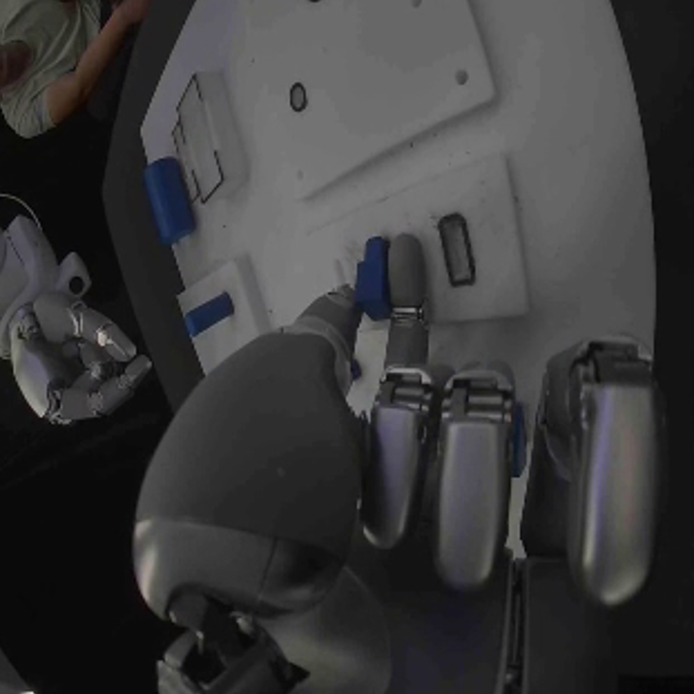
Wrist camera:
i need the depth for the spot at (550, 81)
Estimated at 8 cm.
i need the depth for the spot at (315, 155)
Estimated at 14 cm.
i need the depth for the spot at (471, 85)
Estimated at 9 cm.
